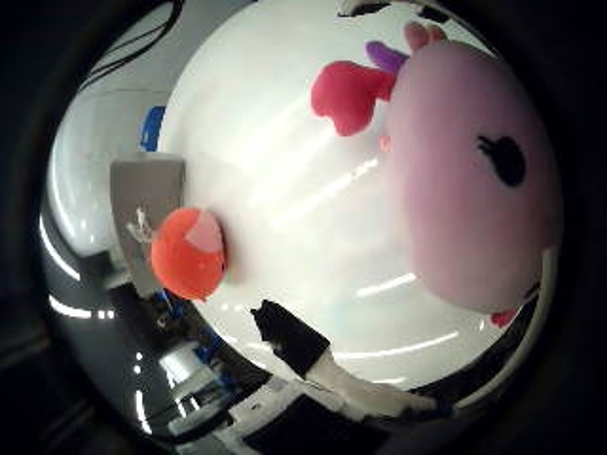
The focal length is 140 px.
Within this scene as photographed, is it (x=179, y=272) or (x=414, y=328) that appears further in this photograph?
(x=179, y=272)

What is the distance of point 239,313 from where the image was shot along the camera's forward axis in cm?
21.8

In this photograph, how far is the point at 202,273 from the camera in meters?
0.13

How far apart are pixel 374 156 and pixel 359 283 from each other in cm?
9.8

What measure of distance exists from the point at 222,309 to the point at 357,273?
0.30 metres

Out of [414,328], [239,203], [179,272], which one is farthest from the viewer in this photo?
[239,203]

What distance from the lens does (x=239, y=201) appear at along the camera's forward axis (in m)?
0.16

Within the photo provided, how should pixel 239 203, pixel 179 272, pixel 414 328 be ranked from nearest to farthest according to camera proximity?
1. pixel 414 328
2. pixel 179 272
3. pixel 239 203

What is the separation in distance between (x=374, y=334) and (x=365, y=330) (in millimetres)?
11

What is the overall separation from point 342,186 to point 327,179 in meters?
0.01

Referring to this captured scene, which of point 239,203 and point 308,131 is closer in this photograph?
point 308,131

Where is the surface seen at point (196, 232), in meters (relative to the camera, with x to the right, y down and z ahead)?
(-0.111, 0.009, 0.130)

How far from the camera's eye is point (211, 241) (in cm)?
14.5

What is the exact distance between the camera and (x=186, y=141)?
21.7 centimetres

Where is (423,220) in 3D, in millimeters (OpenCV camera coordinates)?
(37, -1, 35)

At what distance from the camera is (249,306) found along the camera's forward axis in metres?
0.19

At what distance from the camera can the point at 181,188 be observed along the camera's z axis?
236 millimetres

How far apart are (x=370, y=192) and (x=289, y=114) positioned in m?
0.10

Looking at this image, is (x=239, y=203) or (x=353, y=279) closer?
(x=353, y=279)

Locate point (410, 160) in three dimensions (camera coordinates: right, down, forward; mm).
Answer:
(33, -19, 34)

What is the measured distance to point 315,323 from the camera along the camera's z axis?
13.8 centimetres

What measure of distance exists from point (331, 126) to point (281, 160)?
0.05m

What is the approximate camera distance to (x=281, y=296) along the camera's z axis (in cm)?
15.4
